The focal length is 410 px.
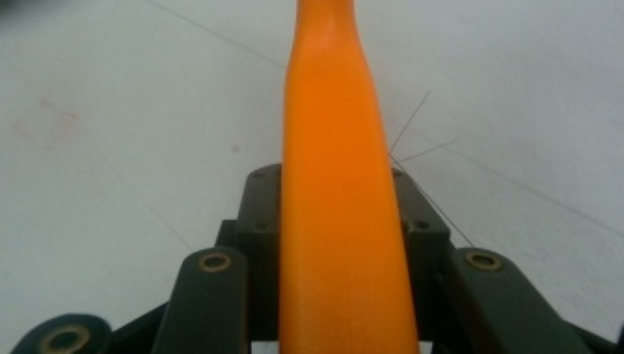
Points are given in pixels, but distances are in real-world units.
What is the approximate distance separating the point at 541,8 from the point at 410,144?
0.084m

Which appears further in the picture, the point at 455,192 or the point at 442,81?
the point at 442,81

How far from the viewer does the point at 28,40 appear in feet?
0.904

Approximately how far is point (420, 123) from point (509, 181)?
39 mm

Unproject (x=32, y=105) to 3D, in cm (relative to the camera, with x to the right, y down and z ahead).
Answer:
(-17.2, -4.4, 23.8)

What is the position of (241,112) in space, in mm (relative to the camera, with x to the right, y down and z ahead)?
(-34, -31, 191)

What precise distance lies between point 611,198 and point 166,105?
0.191 metres

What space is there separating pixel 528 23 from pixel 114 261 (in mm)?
203

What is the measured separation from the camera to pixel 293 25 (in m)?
0.210

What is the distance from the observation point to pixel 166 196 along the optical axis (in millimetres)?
179

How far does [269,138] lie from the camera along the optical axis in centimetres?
18.0

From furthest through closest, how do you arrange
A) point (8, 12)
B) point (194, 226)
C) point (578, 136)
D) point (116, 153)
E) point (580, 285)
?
1. point (8, 12)
2. point (116, 153)
3. point (194, 226)
4. point (578, 136)
5. point (580, 285)

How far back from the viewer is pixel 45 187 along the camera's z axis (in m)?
0.202

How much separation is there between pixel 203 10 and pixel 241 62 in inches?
2.24

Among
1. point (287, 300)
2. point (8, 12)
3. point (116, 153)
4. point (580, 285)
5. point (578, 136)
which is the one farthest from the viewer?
point (8, 12)

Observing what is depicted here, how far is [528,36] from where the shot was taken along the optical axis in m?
0.171

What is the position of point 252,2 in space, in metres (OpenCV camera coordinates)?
(-0.034, -0.099, 0.228)

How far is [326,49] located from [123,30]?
20.6 centimetres

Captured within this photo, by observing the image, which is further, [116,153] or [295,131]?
[116,153]

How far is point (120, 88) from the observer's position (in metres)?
0.223

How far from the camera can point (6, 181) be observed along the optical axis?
0.693 feet

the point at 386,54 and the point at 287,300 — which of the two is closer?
the point at 287,300

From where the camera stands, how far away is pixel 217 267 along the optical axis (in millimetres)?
70
